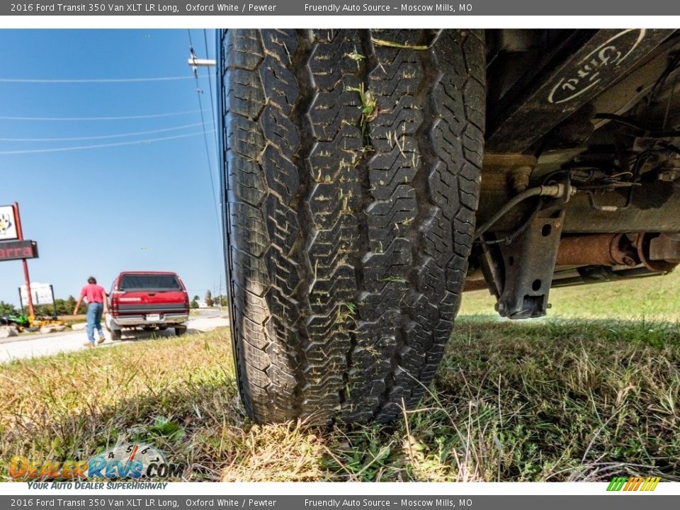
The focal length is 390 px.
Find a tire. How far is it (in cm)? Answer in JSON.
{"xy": [346, 214], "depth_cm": 41.5}
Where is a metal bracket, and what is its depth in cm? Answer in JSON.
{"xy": [531, 266], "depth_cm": 62.8}
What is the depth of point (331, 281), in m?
0.43
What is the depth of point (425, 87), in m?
0.40
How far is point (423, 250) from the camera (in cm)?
43.8
